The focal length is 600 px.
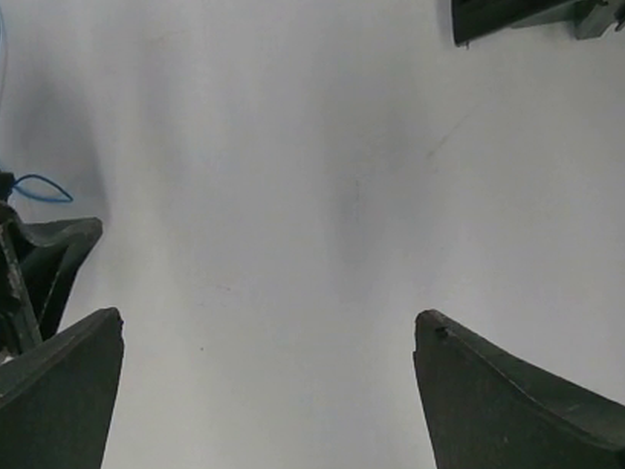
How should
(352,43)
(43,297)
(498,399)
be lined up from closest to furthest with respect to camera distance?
(498,399)
(43,297)
(352,43)

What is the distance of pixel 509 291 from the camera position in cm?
29.1

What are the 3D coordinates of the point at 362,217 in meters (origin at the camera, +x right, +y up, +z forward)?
(0.025, 0.008, 0.306)

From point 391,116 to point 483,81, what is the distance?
45 millimetres

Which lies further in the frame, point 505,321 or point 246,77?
point 246,77

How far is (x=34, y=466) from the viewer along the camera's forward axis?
3.58 inches

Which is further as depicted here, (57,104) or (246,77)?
(57,104)

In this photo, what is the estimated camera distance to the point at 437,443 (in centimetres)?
12.9

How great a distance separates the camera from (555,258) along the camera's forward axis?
286 millimetres

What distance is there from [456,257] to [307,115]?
0.10m

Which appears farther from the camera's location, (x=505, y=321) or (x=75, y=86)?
(x=75, y=86)

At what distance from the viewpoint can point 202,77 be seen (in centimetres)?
32.1

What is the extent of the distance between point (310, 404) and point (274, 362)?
2.9 centimetres

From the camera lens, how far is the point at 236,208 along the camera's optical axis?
322 millimetres

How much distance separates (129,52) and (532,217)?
0.23 meters

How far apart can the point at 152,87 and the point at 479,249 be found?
0.19 meters

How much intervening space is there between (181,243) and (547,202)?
0.621 feet

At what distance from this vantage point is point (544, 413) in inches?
3.29

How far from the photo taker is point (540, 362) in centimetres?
29.0

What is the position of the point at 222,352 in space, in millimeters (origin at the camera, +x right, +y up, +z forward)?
(-51, -66, 330)

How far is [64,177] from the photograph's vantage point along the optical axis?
0.35 metres

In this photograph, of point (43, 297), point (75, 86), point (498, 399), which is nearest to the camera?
point (498, 399)

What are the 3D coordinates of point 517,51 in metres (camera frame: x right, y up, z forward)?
(0.094, 0.084, 0.283)
